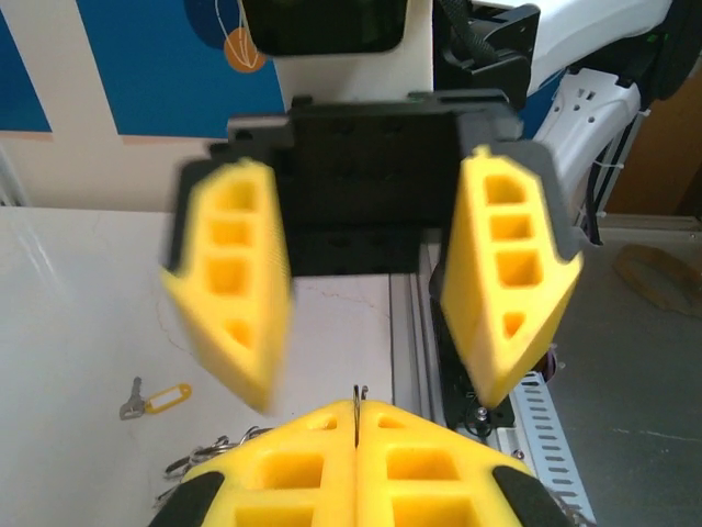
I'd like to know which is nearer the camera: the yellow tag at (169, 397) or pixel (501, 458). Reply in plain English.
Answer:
Pixel (501, 458) is nearer.
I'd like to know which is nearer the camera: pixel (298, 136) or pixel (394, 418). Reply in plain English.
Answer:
Pixel (394, 418) is nearer.
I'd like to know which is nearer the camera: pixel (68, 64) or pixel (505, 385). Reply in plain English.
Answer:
Pixel (505, 385) is nearer.
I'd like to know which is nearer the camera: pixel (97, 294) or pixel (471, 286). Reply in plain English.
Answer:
Pixel (471, 286) is nearer.
